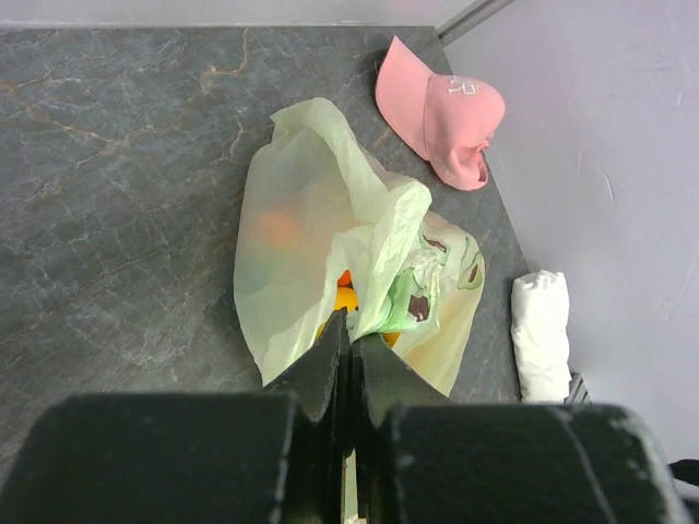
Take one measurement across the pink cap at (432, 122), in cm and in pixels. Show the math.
Physical span ≈ 12.0 cm
Endpoints: (417, 153), (457, 76)
Span in the image = √((457 - 417)² + (153 - 76)²) = 87 px
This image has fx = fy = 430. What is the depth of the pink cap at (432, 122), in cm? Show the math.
Distance from the camera = focal length · physical span / span in the image = 430 · 12.0 / 87 = 59.3 cm
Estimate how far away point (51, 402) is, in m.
0.291
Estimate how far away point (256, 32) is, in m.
0.474
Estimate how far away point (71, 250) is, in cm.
31.6
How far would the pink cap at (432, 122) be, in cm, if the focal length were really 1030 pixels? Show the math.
Distance from the camera = focal length · physical span / span in the image = 1030 · 12.0 / 87 = 142.1 cm
